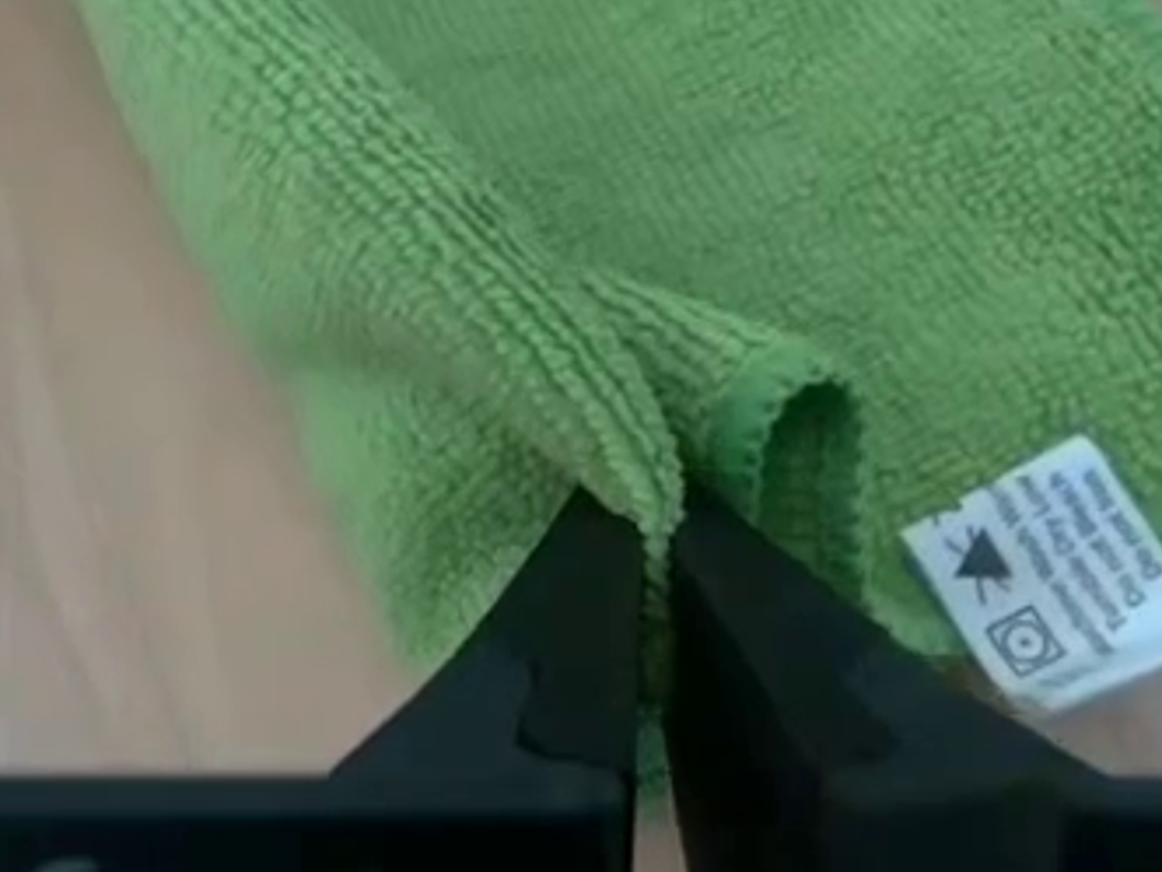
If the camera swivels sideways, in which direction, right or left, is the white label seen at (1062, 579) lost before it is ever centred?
left

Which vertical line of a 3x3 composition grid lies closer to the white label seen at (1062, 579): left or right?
right

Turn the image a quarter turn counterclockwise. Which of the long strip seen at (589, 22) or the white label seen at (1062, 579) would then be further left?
the long strip

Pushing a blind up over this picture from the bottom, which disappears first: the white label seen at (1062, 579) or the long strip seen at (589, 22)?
the white label

